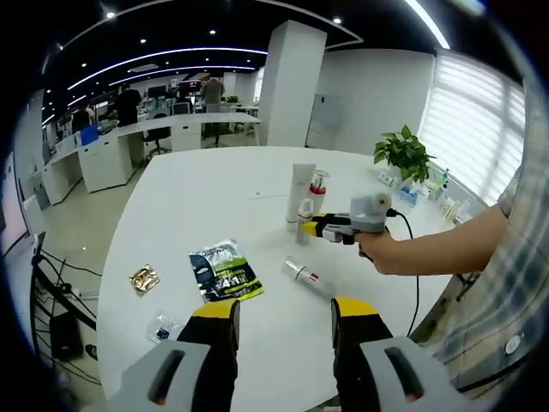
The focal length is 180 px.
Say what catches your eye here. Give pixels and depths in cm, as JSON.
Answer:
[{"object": "gold wrapper", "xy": [144, 278], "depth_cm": 27.8}, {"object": "green packet", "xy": [225, 270], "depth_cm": 34.7}]

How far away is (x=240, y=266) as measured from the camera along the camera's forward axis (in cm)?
36.4

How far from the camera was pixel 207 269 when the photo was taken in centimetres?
33.9

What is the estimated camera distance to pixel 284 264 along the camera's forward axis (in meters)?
0.375

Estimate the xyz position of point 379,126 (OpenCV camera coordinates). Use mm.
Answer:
(1451, -1353, 2178)

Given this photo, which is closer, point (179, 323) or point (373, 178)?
point (179, 323)

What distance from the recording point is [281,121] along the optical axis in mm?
2561

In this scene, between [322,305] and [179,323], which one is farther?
[322,305]

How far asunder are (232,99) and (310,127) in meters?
2.514

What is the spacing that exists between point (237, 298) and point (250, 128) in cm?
455.4

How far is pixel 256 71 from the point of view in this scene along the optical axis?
15.402 feet

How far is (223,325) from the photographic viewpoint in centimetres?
7.4

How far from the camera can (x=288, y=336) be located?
26.0 centimetres

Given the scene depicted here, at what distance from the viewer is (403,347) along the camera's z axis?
0.151ft

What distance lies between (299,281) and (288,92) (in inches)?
109.20

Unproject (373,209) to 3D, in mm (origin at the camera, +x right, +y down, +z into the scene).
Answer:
(154, -14, 278)

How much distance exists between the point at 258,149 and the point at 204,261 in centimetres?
82.0

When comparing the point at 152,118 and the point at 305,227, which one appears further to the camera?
the point at 152,118
